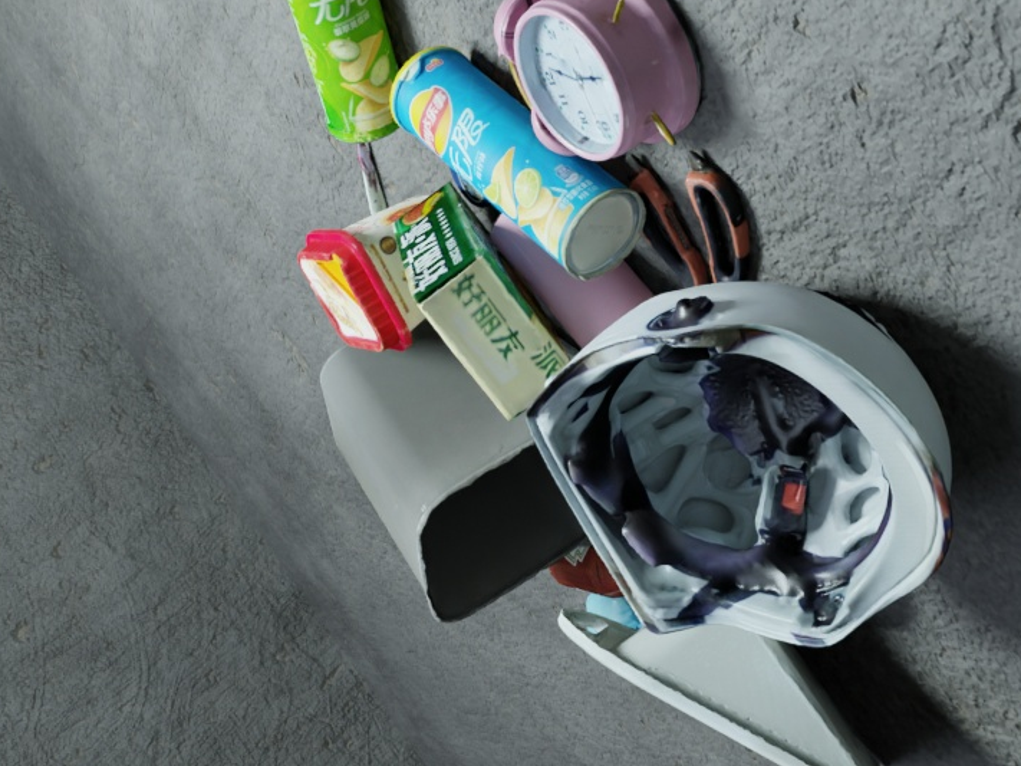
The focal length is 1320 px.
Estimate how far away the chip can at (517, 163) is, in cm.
91.8
